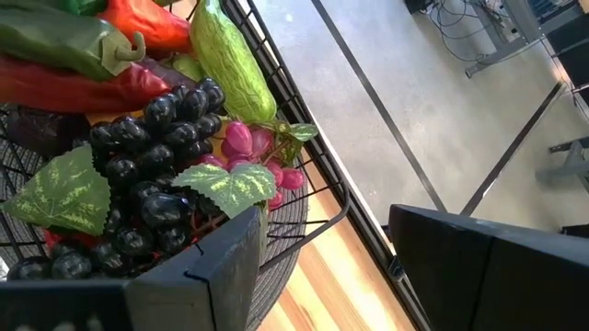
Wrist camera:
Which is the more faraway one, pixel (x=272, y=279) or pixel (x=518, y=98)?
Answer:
Pixel (x=518, y=98).
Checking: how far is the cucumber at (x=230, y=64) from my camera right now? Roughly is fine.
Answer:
About 244 mm.
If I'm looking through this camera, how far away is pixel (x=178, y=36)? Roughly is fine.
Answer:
About 255 mm.
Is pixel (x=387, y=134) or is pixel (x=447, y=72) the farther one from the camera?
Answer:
Pixel (x=447, y=72).
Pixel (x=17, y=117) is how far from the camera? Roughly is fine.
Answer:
About 209 mm.
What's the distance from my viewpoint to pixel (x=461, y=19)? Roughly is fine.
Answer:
About 3009 mm.
